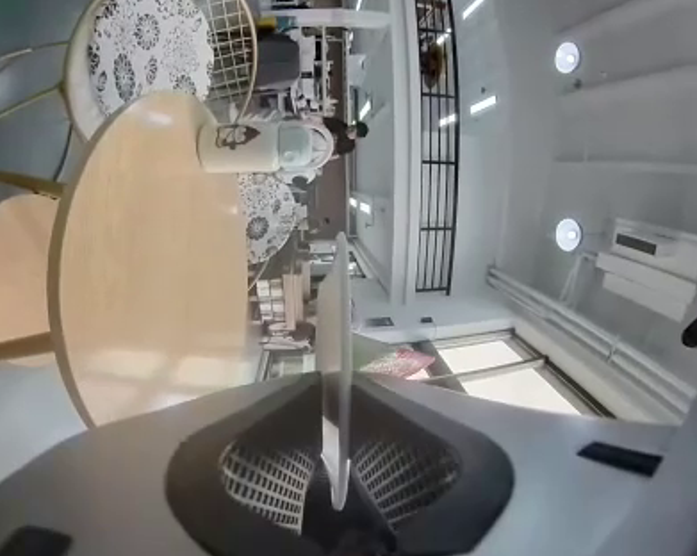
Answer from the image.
How far back from the lens is pixel (x=416, y=50)? Answer: Around 3.52m.
Does pixel (x=275, y=271) appear closer to the camera than pixel (x=517, y=195) in this picture? Return a boolean. Answer: True
Distance from pixel (x=278, y=73) to pixel (x=517, y=195)? Answer: Around 4.67m.
Find the depth of pixel (x=344, y=180). Answer: Around 5.93m.
Is the camera more than 0.2m away from pixel (x=175, y=25)? Return a boolean. Answer: True
Work out how far pixel (x=416, y=50) is from pixel (x=476, y=193). Answer: Around 2.79m.
